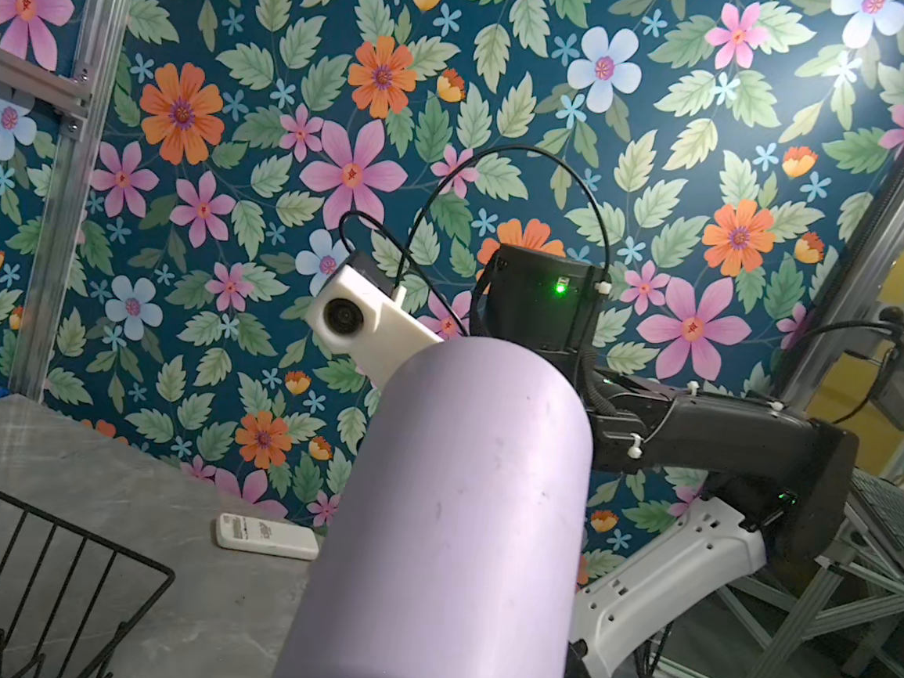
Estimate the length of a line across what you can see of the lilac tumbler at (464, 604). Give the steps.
True size ≈ 7.2 cm
Endpoints: (308, 583), (570, 619)
Size in pixels = √((570 - 308)² + (619 - 583)²) = 264 px
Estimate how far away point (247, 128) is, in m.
0.714
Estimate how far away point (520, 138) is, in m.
0.683
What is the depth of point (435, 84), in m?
0.678
